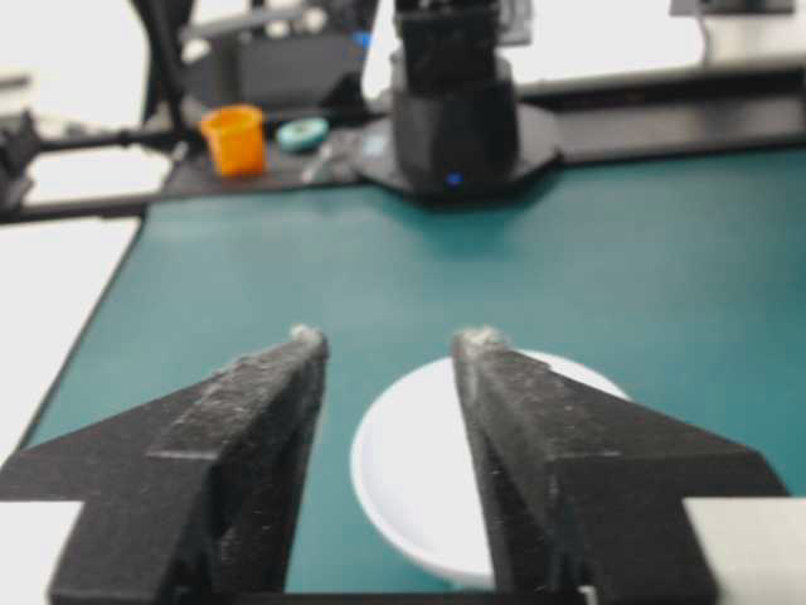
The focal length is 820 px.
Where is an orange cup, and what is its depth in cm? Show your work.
Pixel: (234, 138)
Endpoints: (206, 143), (266, 139)
Size in pixels = √((266 - 206)² + (143 - 139)²) = 60 px
True size ≈ 6.1 cm
Distance from the camera = focal length · true size / size in pixels = 820 · 6.1 / 60 = 83.4 cm
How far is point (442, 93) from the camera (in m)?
0.723
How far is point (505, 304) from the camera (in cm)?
63.6
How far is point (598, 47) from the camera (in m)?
1.020
